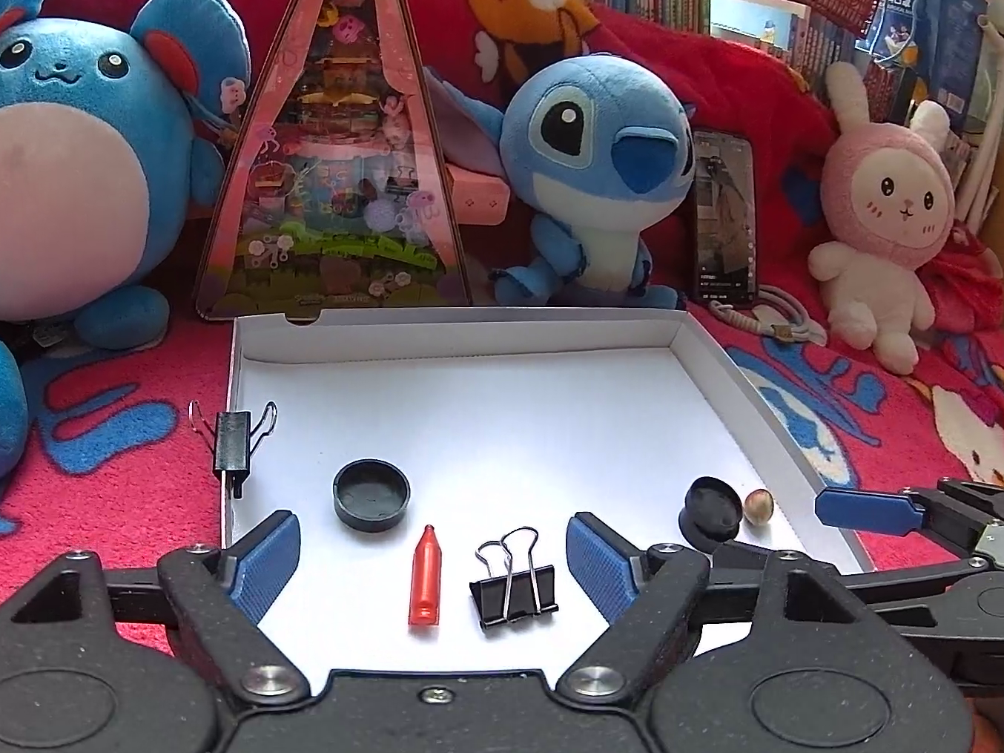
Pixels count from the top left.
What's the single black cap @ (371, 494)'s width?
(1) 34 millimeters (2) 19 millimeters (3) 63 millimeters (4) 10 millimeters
(1)
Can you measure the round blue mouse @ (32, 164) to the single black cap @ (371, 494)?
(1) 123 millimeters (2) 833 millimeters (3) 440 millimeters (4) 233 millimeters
(4)
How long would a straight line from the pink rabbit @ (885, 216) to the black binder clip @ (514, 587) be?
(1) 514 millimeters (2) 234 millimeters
(1)
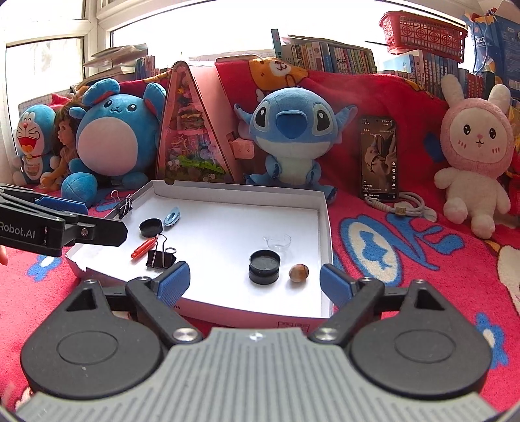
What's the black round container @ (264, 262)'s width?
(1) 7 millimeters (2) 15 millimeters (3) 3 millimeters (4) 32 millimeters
(4)
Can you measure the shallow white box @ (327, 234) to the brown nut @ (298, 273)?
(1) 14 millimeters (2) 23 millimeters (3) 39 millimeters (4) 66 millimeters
(4)
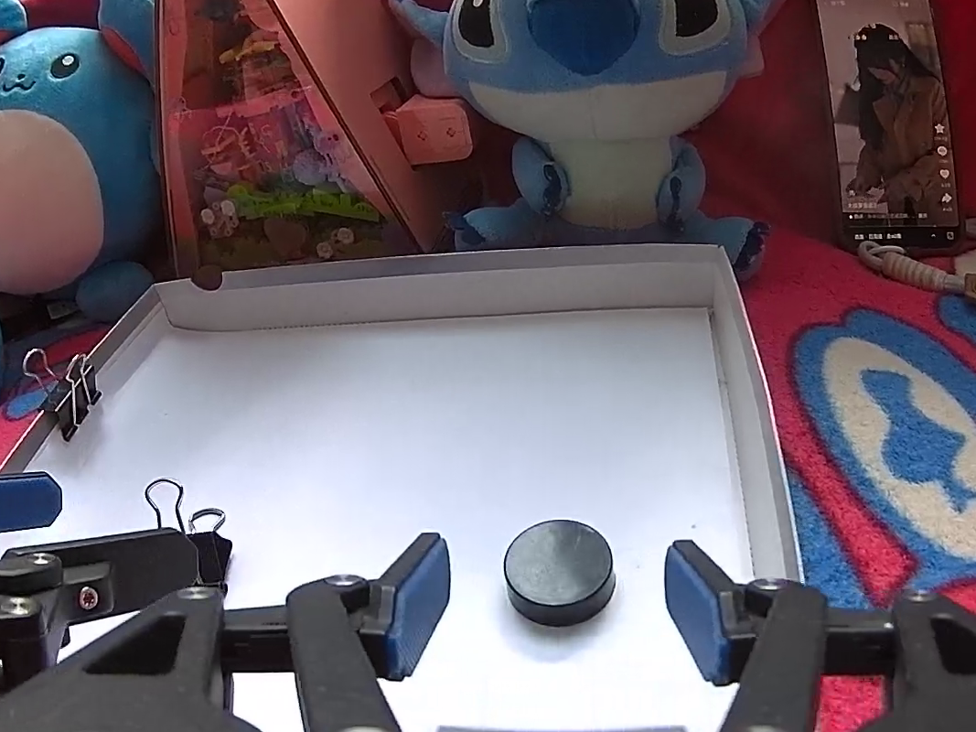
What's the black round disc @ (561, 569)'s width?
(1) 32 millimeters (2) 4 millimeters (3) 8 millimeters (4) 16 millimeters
(1)
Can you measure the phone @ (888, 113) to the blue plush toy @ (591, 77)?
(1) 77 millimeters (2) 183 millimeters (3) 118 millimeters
(2)
